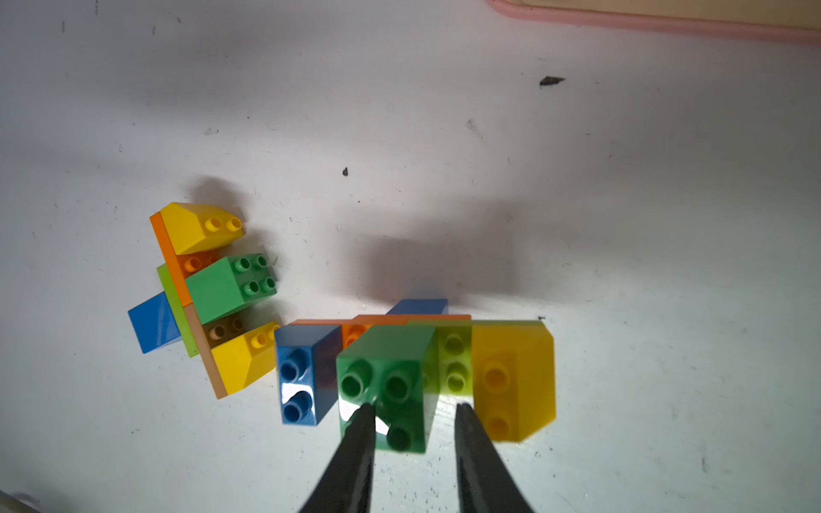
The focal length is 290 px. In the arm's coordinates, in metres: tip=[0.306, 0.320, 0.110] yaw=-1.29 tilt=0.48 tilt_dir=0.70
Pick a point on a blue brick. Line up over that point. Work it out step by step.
Blue brick: pixel (309, 346)
Where the gripper would land: (412, 417)
Offset right in the image ≈ -0.044 m
Offset up in the image ≈ 0.016 m
Image right, in the arm's axes = (cos(yaw), sin(yaw)) = (cos(-1.29), sin(-1.29)) = (0.277, -0.961)
Image up, in the arm's axes = (-sin(yaw), cos(yaw)) = (0.961, 0.277)
Move = offset right · image right + offset up · image up = -0.044 · (0.277, -0.961) + 0.016 · (0.961, 0.277) = (0.003, 0.047) m
Goal = tip + move = (0.306, 0.320) + (0.003, 0.047) = (0.309, 0.367) m
Length of the move = √(0.003² + 0.047²) = 0.047 m
Already lined up (within 0.02 m)? 0.047 ≥ 0.02, so no
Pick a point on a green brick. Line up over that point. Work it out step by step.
Green brick: pixel (235, 282)
Where the gripper would land: (412, 417)
Offset right in the image ≈ -0.133 m
Offset up in the image ≈ 0.031 m
Image right, in the arm's axes = (cos(yaw), sin(yaw)) = (cos(-1.29), sin(-1.29)) = (0.277, -0.961)
Image up, in the arm's axes = (-sin(yaw), cos(yaw)) = (0.961, 0.277)
Move = offset right · image right + offset up · image up = -0.133 · (0.277, -0.961) + 0.031 · (0.961, 0.277) = (-0.007, 0.136) m
Goal = tip + move = (0.306, 0.320) + (-0.007, 0.136) = (0.299, 0.456) m
Length of the move = √((-0.007)² + 0.136²) = 0.136 m
Already lined up (within 0.02 m)? 0.136 ≥ 0.02, so no
